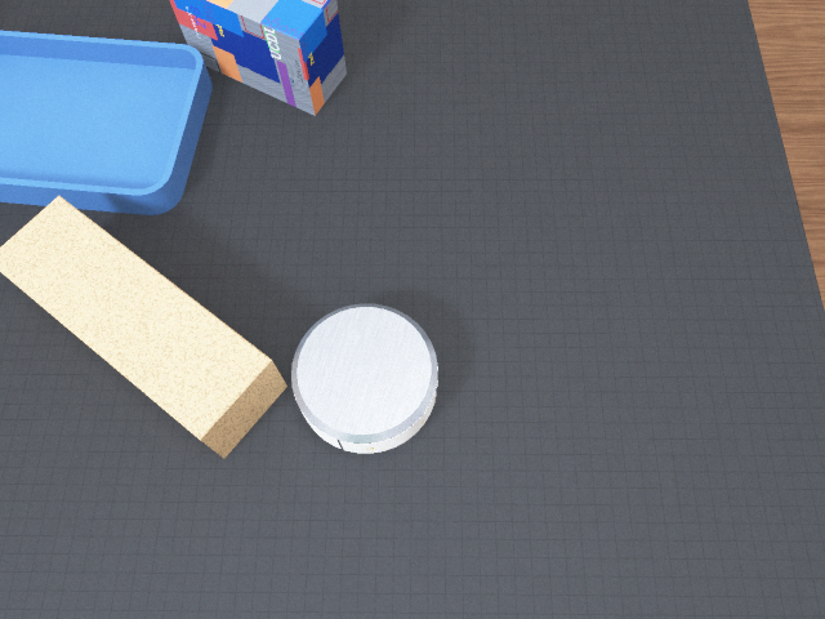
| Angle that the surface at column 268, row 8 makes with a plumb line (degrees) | 90 |
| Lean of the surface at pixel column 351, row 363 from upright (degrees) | 90 |
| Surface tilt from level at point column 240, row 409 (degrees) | 90 |
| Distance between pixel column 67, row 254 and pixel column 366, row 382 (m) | 0.194 |
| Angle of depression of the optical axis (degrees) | 67 |
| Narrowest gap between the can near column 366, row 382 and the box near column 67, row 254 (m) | 0.008 |
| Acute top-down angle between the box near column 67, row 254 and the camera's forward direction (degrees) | 51 |
